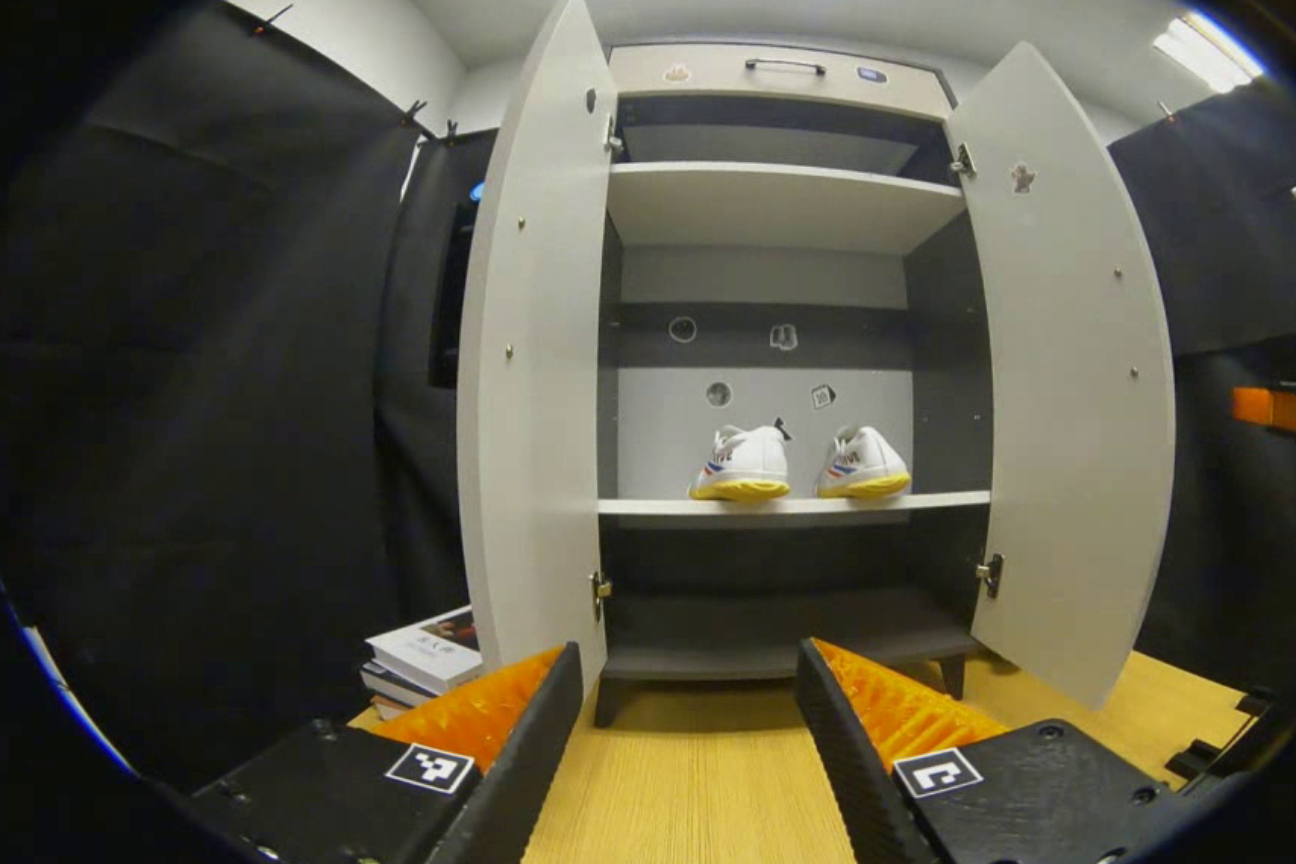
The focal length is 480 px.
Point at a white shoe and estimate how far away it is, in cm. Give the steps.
Location: (743, 475)
Endpoints: (706, 465), (786, 462)
Apparent size = √((786 - 706)² + (465 - 462)²) = 80 px
Real size ≈ 7.5 cm
Depth = focal length × real size / apparent size = 480 × 7.5 / 80 = 45.0 cm
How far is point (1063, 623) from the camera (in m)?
0.323
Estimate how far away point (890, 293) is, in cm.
60.0
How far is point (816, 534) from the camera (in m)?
0.661
